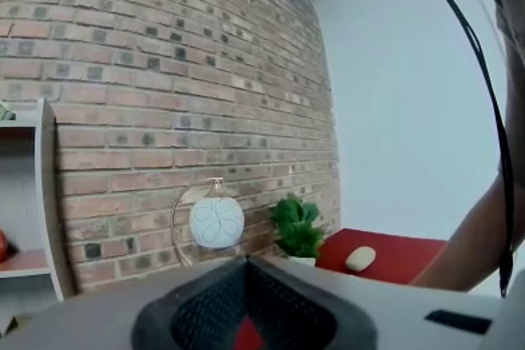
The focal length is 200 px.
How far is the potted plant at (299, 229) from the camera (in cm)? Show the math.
Real size ≈ 19.4 cm
Opposite edges: (272, 220), (322, 237)
Size in pixels = √((322 − 272)² + (237 − 220)²) = 53 px
Depth = focal length × real size ÷ size in pixels = 200 × 19.4 ÷ 53 = 73.2 cm
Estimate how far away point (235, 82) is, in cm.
76.4
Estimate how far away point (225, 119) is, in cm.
71.9
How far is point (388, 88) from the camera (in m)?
1.017
